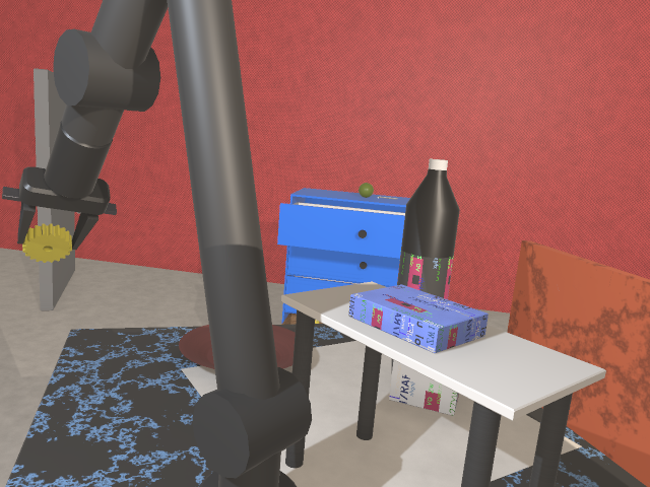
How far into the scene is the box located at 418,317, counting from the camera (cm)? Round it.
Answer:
Around 44 cm.
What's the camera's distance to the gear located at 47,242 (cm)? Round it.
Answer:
Depth: 64 cm.
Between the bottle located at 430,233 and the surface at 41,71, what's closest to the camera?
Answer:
The bottle located at 430,233 is closest.
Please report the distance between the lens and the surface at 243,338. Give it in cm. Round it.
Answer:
42 cm or so.
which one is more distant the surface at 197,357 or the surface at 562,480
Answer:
The surface at 197,357, by depth.
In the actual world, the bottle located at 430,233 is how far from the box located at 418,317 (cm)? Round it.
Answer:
Around 45 cm.
